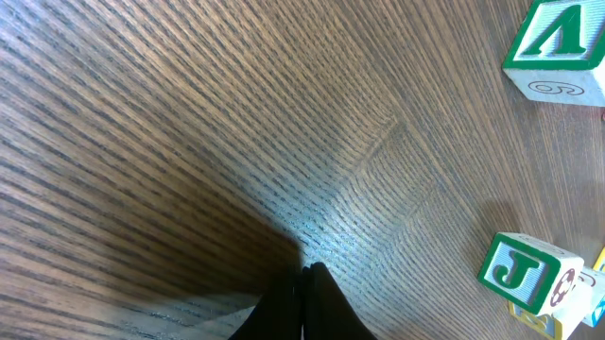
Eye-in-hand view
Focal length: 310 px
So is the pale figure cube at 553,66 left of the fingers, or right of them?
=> right
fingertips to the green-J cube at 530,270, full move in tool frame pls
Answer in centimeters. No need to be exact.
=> right 11 centimeters, then down 3 centimeters, then forward 4 centimeters
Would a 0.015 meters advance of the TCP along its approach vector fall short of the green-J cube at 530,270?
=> yes
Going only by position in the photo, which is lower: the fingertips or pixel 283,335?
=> pixel 283,335
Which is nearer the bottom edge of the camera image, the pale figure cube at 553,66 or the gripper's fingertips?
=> the gripper's fingertips
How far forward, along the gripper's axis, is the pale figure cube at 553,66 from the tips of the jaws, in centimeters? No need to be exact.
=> 4 centimeters
